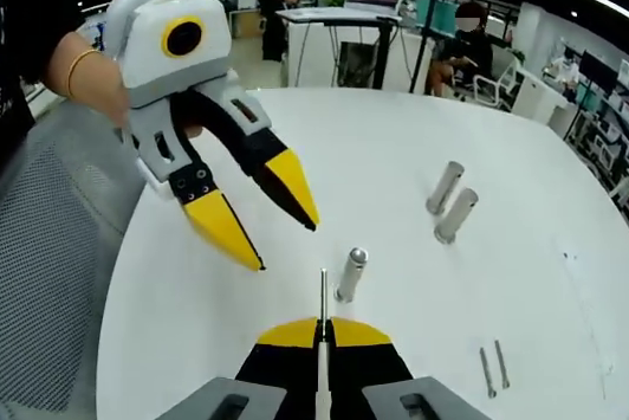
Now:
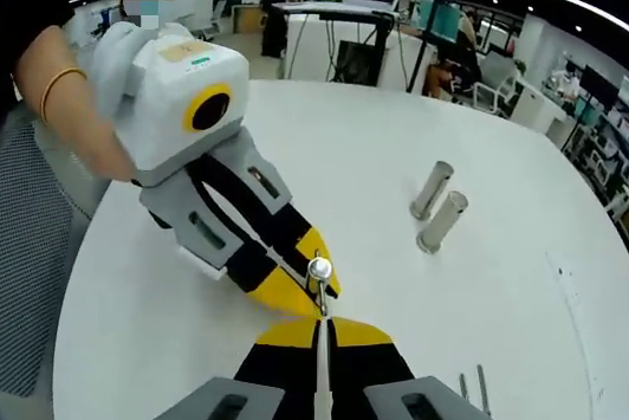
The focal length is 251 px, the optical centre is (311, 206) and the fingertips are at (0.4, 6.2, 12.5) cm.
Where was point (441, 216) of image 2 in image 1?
[455, 210]
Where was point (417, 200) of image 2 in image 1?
[432, 197]
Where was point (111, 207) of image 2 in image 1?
[142, 218]
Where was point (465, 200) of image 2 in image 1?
[475, 196]
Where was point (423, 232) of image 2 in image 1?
[440, 225]
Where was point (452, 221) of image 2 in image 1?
[465, 214]
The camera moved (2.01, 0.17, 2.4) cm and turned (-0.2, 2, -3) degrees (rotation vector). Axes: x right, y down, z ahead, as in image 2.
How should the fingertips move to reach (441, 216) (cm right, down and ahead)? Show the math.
Match in image 1: (455, 210)
Lens distortion: too large to triangulate
Depth ≈ 19.3 cm
Right of the camera ≈ 11.0 cm
Down from the camera ≈ 0.8 cm
Offset = (right, down, depth) - fingertips = (11.0, 0.8, 19.3) - (0.4, 6.2, 12.5) = (10.6, -5.4, 6.8) cm
Between the fingers? no
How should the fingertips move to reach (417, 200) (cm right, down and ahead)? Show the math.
Match in image 1: (432, 197)
Lens distortion: small
Without the rotation = (432, 197) rotated by (0.2, -2, 3) degrees = (422, 202)
Disparity in x = 422 - 417 = 5 px, too small to triangulate
Depth ≈ 24.3 cm
Right of the camera ≈ 11.0 cm
Down from the camera ≈ -0.6 cm
Offset = (right, down, depth) - fingertips = (11.0, -0.6, 24.3) - (0.4, 6.2, 12.5) = (10.6, -6.8, 11.8) cm
Between the fingers? no
